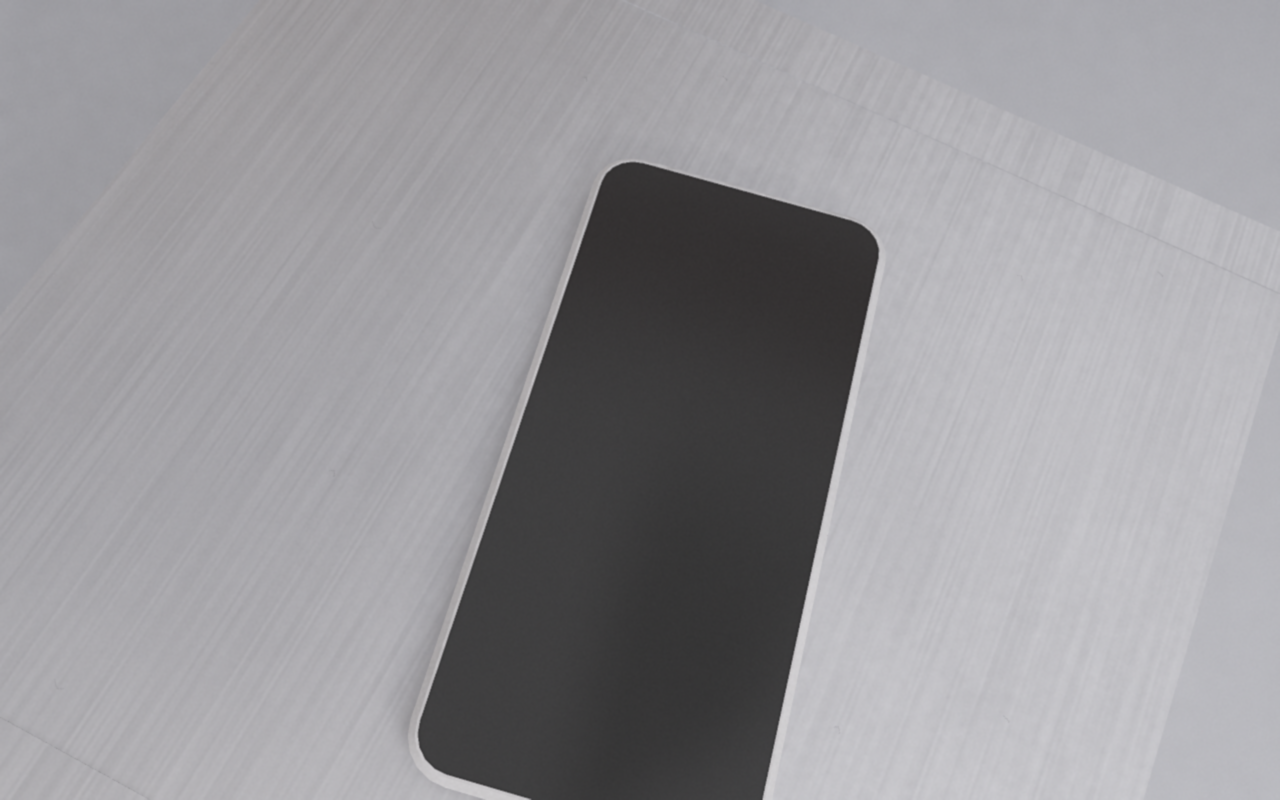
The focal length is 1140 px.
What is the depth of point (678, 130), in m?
0.292
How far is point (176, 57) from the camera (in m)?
0.672
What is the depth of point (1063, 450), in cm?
26.7
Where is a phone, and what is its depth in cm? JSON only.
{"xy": [657, 503], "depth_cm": 24.5}
